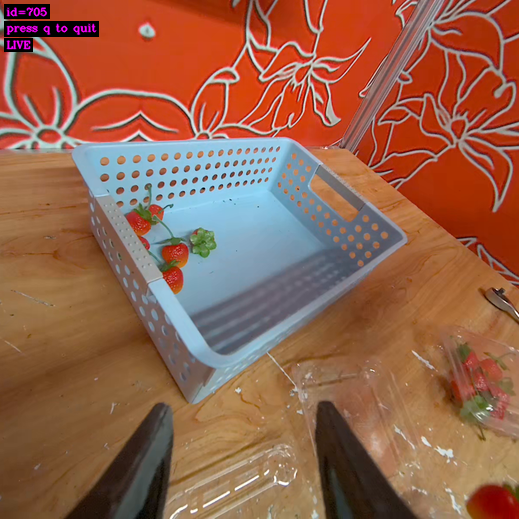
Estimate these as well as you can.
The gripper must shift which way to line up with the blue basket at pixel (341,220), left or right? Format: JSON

{"result": "right"}

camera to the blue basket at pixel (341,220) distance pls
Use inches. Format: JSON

{"result_in": 14.9}

